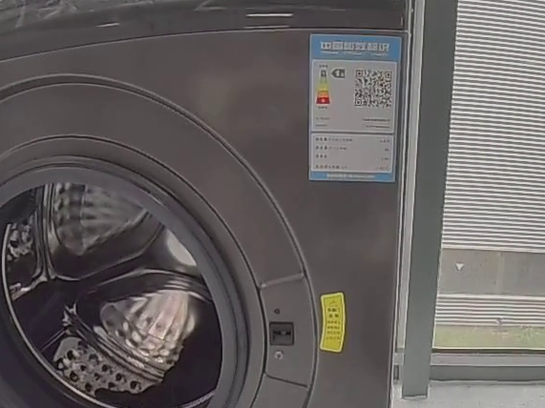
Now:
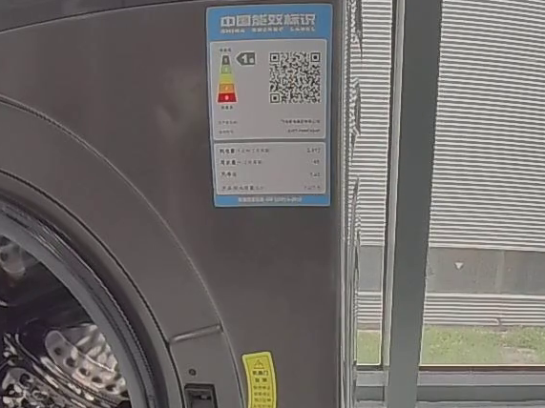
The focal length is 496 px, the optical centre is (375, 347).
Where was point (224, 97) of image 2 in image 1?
[321, 100]
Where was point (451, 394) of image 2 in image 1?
[461, 374]
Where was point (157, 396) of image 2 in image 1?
[244, 331]
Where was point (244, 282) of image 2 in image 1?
[327, 238]
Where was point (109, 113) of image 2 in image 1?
[229, 107]
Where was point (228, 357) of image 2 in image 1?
[308, 299]
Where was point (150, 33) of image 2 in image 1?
[265, 49]
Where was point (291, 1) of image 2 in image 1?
[372, 33]
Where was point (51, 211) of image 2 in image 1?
[169, 180]
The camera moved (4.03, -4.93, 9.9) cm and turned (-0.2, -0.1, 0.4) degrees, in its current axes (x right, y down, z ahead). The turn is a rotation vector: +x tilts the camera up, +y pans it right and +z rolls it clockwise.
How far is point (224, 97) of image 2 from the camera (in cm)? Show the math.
In image 1: (321, 100)
Lens distortion: too large to triangulate
Estimated depth ≈ 24.5 cm
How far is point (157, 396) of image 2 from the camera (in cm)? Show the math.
In image 1: (244, 331)
Lens distortion: too large to triangulate
Estimated depth ≈ 34.0 cm
